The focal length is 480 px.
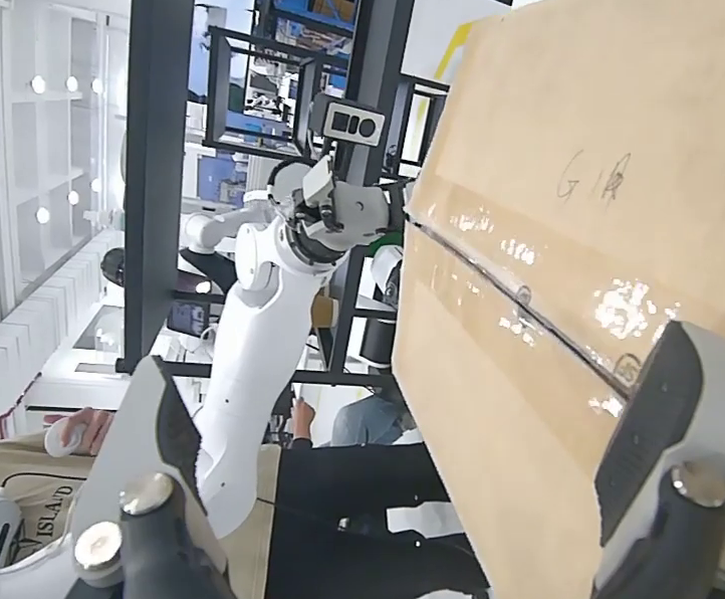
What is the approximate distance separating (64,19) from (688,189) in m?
6.02

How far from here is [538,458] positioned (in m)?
0.16

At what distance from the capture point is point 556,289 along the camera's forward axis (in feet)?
0.52

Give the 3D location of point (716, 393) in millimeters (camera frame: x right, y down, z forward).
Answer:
(57, 16, 71)

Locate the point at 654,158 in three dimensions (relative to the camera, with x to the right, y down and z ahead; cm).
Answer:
(7.8, -3.8, 12.1)

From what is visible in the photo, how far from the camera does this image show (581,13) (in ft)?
0.54

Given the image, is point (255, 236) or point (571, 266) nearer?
point (571, 266)

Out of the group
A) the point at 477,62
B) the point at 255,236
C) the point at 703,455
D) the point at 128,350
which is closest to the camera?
the point at 703,455

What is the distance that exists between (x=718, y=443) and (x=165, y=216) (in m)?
0.90

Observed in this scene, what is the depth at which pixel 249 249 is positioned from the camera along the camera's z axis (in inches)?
21.77

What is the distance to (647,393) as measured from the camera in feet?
0.27

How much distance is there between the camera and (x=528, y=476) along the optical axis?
0.544ft

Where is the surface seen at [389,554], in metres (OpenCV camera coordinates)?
(0.051, 0.532, 0.995)

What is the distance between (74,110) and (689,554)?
606.3cm

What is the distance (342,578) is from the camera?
0.95 meters

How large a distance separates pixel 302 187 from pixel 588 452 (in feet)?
1.15

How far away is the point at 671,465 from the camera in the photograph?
6.8cm

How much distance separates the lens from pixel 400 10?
0.70 m

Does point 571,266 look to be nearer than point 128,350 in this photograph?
Yes

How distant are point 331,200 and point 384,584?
856mm

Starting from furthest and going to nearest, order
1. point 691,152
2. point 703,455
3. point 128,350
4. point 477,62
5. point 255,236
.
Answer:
1. point 128,350
2. point 255,236
3. point 477,62
4. point 691,152
5. point 703,455

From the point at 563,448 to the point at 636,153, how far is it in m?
0.09

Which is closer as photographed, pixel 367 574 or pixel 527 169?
pixel 527 169
